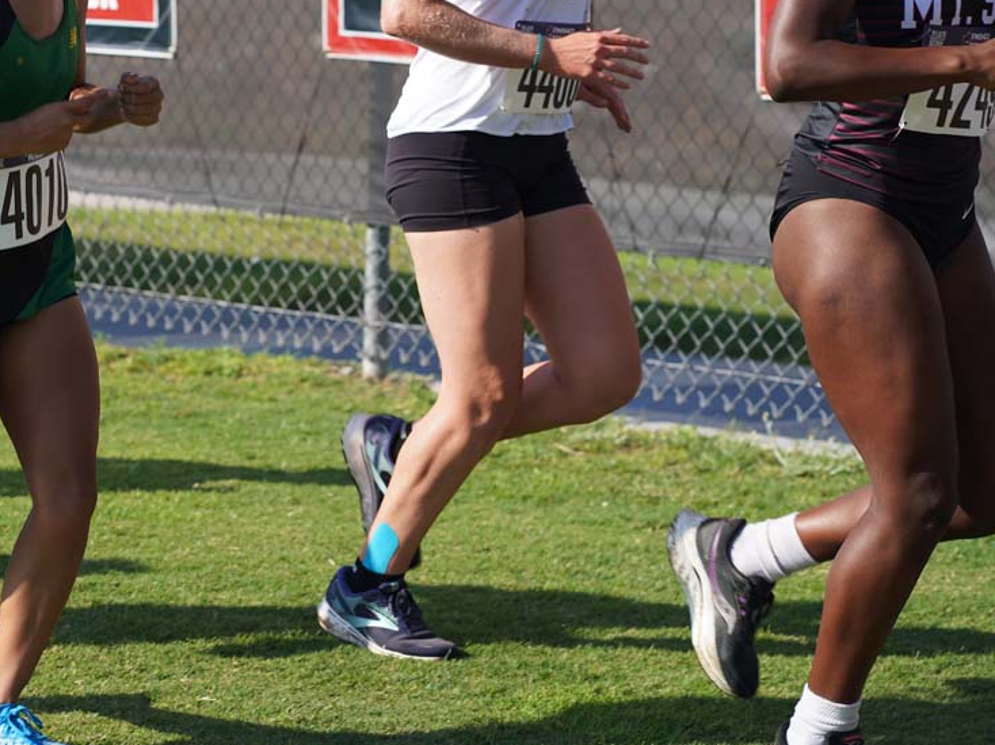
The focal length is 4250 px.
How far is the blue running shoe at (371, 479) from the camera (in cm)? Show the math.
Edge pixels: (403, 418), (362, 525)
Real size across the line of sight ≈ 27.7 cm
Size in pixels = √((403 - 362)² + (525 - 418)²) = 115 px
Distance from the camera = focal length × real size / size in pixels = 4250 × 27.7 / 115 = 1023.7 cm
